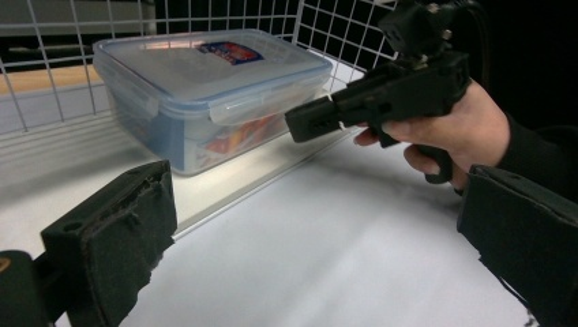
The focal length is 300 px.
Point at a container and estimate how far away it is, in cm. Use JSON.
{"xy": [211, 87], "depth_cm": 21.9}
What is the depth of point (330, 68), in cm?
29.9
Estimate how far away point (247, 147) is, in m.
0.27
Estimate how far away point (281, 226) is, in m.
0.23
